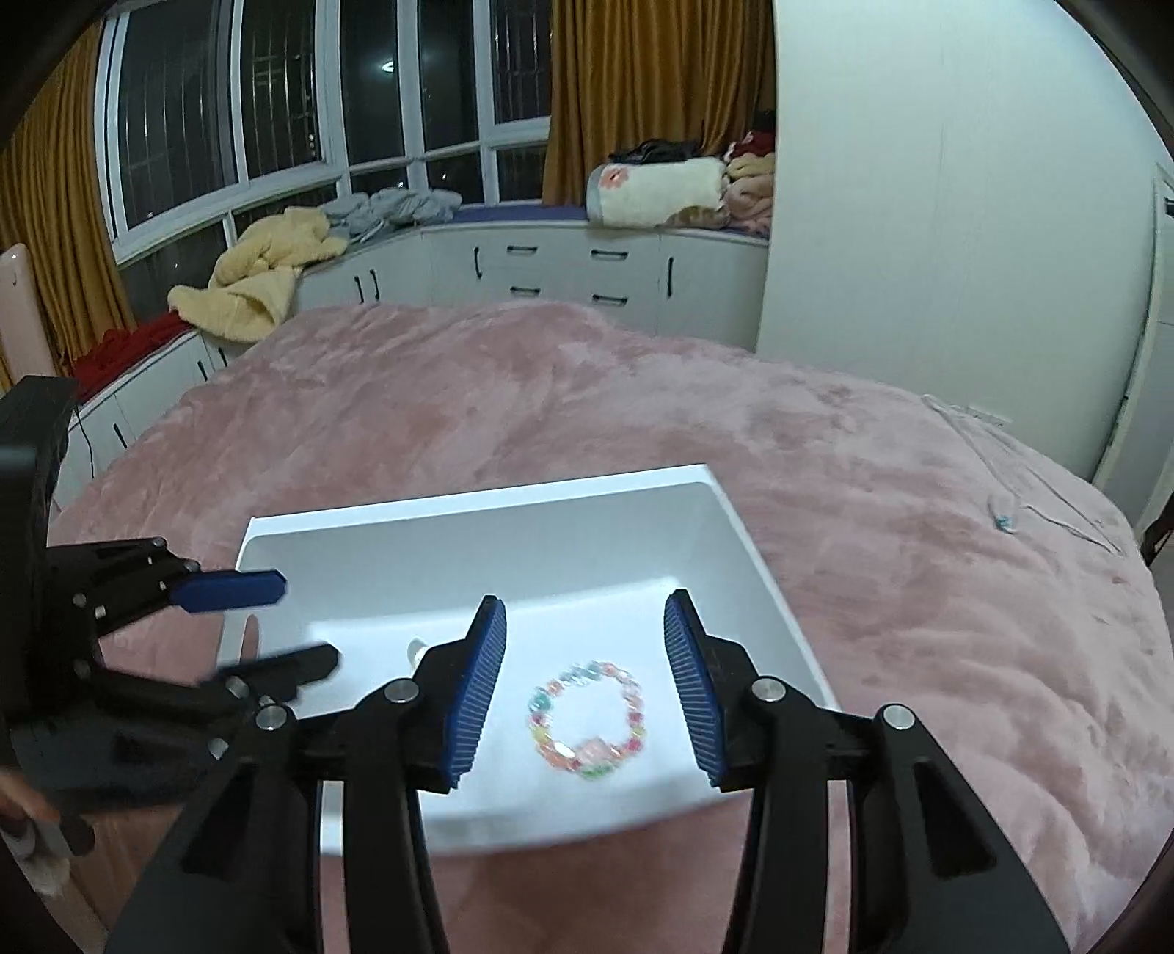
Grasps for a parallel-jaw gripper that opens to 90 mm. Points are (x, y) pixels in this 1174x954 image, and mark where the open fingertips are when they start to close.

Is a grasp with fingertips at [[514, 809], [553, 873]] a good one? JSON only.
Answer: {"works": true}

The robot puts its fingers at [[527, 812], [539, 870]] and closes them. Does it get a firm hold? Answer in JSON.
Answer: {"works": true}

